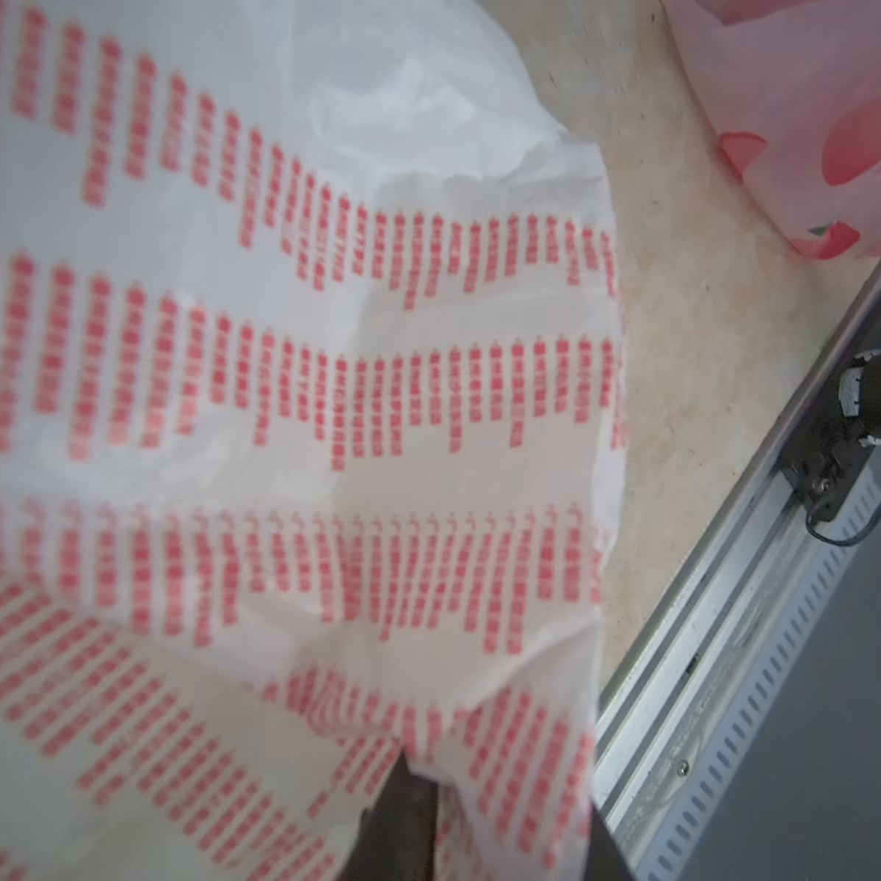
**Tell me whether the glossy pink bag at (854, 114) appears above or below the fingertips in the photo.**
Above

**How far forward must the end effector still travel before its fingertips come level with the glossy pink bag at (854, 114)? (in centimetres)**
Around 26 cm

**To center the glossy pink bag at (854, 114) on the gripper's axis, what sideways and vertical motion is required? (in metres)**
Right: 0.21 m; up: 0.13 m

